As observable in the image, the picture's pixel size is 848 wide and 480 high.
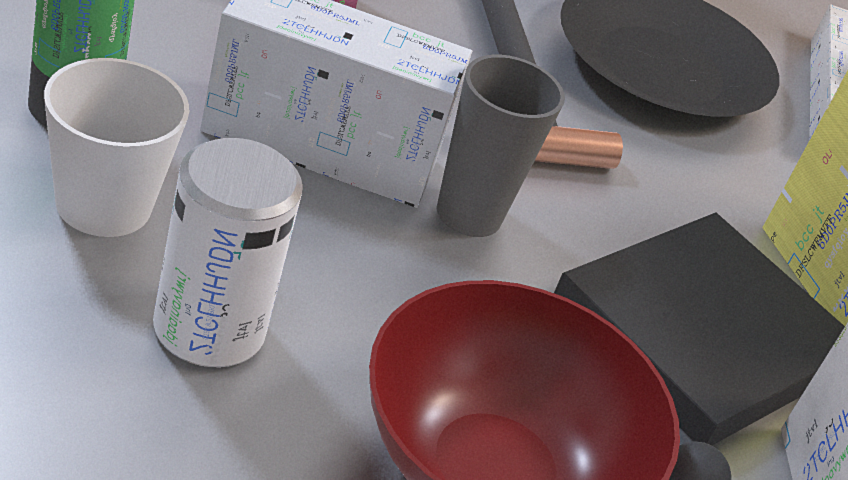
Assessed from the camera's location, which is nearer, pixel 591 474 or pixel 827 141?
pixel 591 474

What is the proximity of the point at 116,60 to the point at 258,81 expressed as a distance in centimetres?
10.3

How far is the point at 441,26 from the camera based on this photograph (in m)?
1.14

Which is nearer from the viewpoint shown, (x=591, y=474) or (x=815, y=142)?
(x=591, y=474)

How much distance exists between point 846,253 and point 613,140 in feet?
0.61

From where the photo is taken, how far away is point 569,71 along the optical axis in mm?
1142

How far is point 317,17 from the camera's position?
0.93 meters

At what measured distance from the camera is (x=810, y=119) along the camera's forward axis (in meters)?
1.18

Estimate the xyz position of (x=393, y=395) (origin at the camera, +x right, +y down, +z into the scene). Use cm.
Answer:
(-1.7, 8.7, 79.7)

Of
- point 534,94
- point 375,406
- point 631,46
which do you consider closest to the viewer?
point 375,406

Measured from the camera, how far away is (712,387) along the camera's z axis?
0.87 m

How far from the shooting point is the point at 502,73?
0.93m

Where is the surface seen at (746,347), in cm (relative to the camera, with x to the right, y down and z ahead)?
(20.6, 6.9, 90.5)

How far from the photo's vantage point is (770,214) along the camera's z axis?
3.404 feet

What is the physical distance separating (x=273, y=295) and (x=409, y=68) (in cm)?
19.6

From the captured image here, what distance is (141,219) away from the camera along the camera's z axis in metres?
0.88

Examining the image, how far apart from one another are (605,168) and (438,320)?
28.1cm

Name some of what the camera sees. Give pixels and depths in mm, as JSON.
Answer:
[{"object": "cup", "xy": [495, 140], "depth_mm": 895}]
